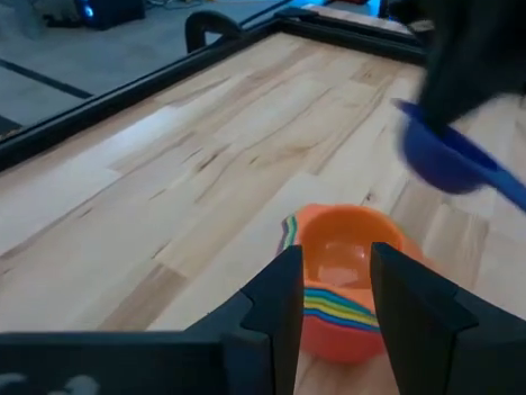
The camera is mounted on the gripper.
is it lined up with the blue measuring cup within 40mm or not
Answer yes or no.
No
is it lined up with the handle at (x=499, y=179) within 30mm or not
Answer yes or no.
No
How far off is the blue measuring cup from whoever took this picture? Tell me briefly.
The depth is 153mm.
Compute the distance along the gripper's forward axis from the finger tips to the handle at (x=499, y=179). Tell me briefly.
Approximately 47mm.
